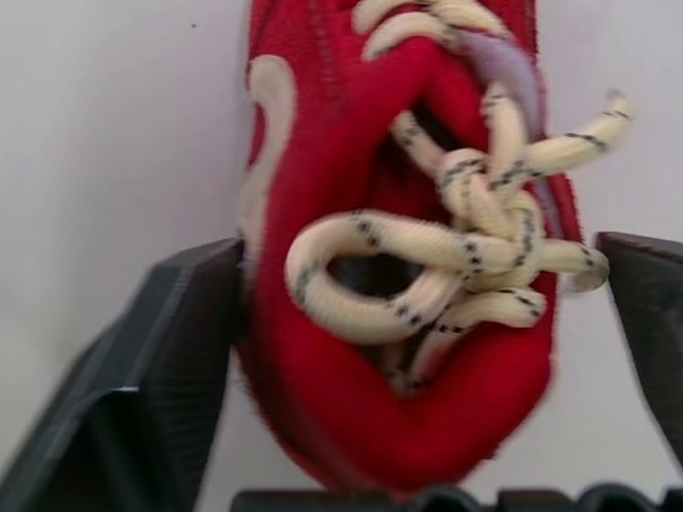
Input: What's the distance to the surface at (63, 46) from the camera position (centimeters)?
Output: 12.9 centimeters.
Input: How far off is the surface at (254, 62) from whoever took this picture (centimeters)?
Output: 10.8 centimeters.
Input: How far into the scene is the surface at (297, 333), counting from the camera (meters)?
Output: 0.079 meters.
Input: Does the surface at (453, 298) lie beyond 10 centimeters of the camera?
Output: No.
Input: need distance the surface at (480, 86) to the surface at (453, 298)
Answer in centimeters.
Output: 3.5 centimeters.
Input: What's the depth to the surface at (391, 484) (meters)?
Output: 0.078 meters.
